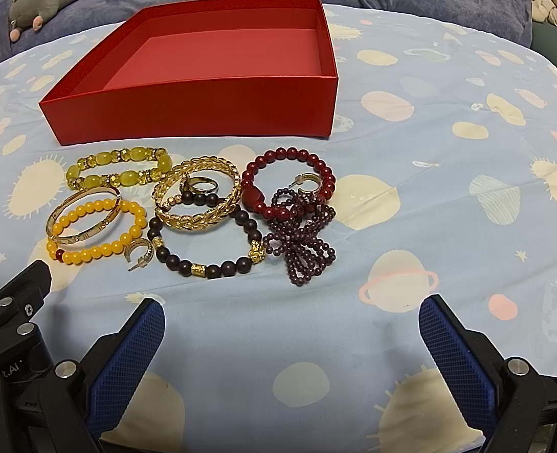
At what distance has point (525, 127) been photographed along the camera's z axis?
245 mm

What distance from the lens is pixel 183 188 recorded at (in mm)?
191

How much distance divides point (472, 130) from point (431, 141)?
5.5 centimetres

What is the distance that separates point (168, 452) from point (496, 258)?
0.207 meters

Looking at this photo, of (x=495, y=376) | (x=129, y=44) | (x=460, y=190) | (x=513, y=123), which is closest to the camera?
(x=495, y=376)

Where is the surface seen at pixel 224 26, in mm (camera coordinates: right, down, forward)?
(-75, -265, 359)

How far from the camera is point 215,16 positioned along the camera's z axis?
1.138ft

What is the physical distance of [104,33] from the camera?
1.404ft

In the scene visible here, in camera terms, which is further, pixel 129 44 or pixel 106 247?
pixel 129 44

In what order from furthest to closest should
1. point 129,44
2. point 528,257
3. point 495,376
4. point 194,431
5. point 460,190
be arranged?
point 129,44, point 460,190, point 528,257, point 194,431, point 495,376

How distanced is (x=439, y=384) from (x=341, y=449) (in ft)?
0.179

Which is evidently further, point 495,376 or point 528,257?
point 528,257

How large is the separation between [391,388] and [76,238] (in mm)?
196

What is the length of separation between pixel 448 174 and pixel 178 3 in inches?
15.13

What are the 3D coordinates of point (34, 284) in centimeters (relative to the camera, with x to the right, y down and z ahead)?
(-11.4, 2.8, 11.4)

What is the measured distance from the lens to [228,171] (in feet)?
0.669

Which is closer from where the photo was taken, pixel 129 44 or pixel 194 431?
pixel 194 431

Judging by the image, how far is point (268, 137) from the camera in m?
0.226

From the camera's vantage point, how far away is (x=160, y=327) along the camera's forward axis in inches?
4.31

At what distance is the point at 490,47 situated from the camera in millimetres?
385

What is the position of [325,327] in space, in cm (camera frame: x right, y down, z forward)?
(2.2, 4.8, 14.4)

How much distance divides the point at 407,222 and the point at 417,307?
5.4cm

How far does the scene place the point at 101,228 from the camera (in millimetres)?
176
